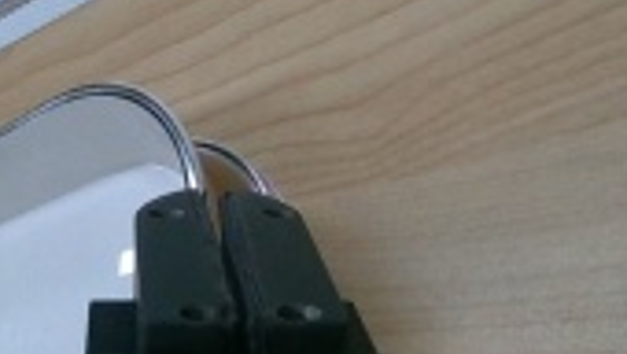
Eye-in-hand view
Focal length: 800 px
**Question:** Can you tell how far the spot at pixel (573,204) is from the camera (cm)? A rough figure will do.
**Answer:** about 13 cm

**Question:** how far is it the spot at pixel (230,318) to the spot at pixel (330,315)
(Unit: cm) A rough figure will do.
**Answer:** about 1 cm

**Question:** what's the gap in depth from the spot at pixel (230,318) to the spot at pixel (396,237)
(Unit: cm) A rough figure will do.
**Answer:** about 7 cm

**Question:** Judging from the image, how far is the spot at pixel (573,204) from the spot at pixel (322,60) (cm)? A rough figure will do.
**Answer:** about 6 cm

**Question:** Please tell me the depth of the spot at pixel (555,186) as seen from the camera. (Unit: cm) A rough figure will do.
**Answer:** about 13 cm

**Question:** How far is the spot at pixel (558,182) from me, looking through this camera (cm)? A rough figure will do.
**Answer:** about 13 cm

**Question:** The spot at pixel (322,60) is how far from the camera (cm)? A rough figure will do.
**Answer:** about 17 cm

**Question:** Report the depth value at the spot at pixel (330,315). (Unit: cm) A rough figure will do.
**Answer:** about 8 cm

